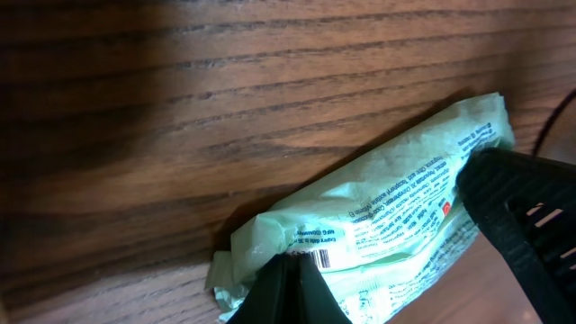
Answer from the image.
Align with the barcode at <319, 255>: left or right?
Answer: Looks like right.
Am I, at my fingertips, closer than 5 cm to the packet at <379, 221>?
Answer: Yes
